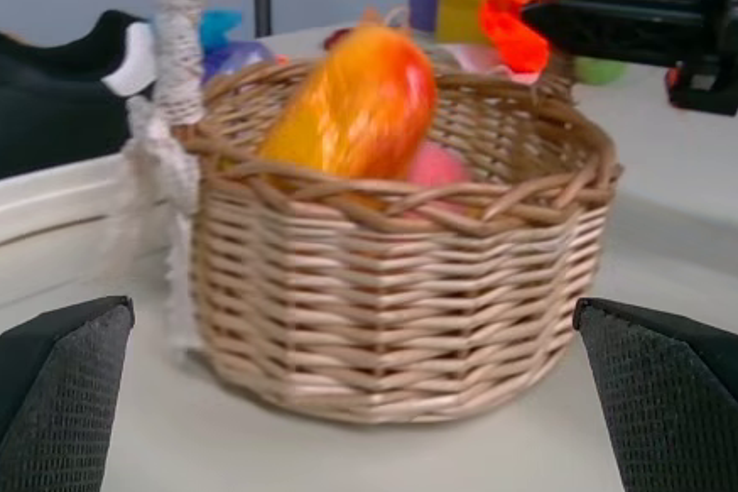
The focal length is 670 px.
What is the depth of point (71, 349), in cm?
7.9
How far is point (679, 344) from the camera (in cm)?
7.6
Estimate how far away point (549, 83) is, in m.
0.313
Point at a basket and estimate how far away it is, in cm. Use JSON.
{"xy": [357, 300], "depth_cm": 21.4}
